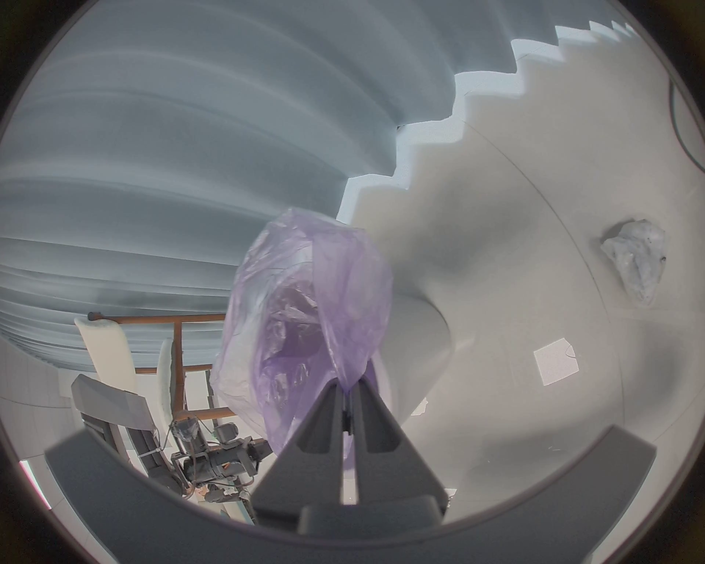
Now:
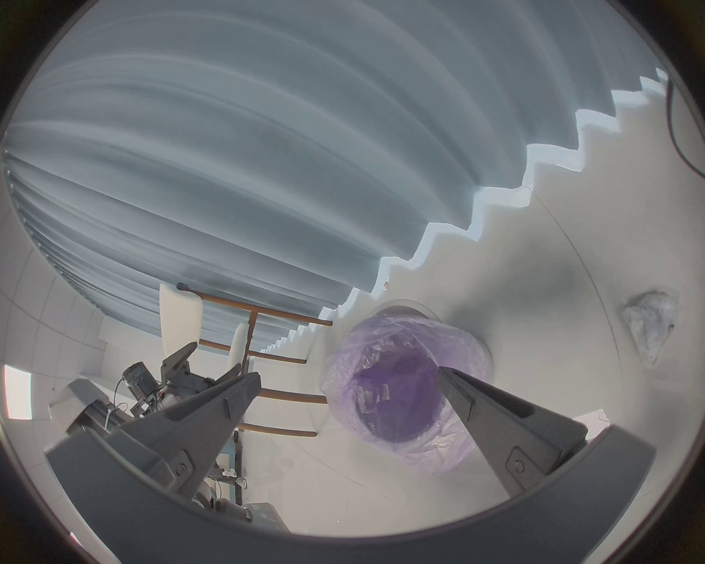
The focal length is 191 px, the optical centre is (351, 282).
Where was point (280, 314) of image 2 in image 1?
[212, 318]
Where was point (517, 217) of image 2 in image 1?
[450, 153]
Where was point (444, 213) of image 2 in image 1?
[364, 162]
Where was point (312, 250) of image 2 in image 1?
[215, 236]
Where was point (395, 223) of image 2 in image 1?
[306, 183]
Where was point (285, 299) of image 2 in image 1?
[210, 299]
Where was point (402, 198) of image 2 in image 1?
[310, 151]
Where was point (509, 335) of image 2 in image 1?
[463, 292]
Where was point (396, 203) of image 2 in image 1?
[302, 159]
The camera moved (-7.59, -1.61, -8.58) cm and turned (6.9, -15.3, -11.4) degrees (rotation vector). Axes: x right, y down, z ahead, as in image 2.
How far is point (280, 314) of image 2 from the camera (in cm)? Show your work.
Match in image 1: (212, 318)
Lens distortion: too large to triangulate
Depth by eye ≈ 81.3 cm
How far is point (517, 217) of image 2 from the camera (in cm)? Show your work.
Match in image 1: (450, 153)
Lens distortion: too large to triangulate
Depth by eye ≈ 35.0 cm
